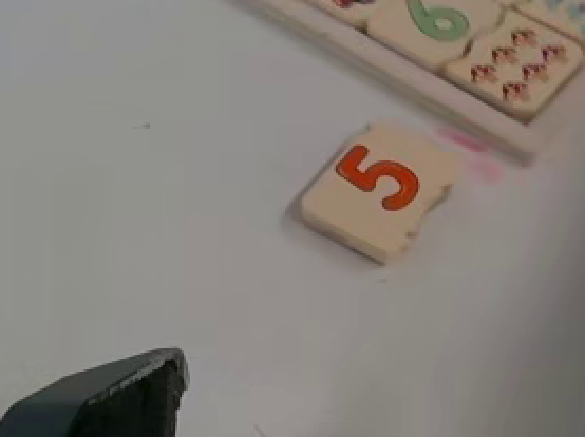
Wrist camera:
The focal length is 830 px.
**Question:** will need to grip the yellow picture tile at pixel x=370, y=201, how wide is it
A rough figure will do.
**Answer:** 27mm wide.

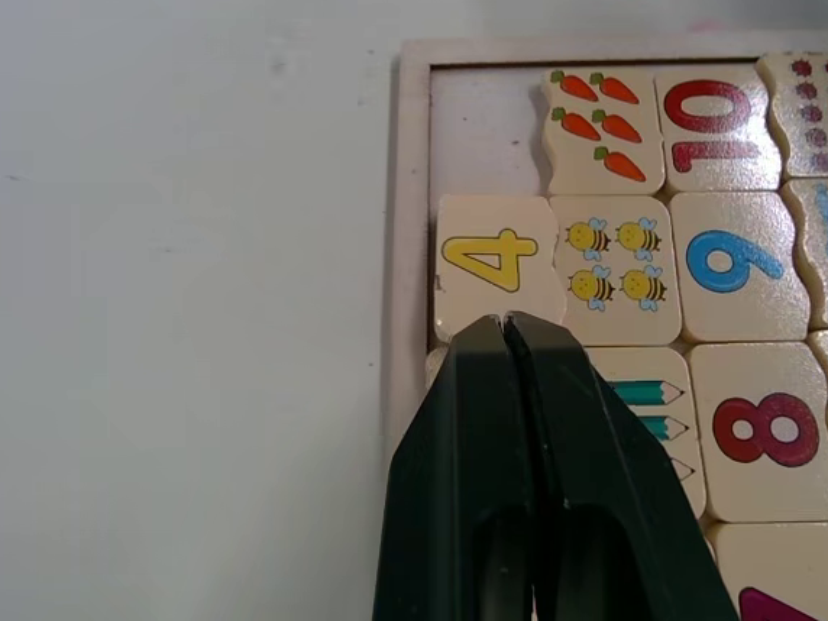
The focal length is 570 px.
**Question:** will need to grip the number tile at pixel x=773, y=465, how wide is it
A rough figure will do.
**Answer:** 26mm wide.

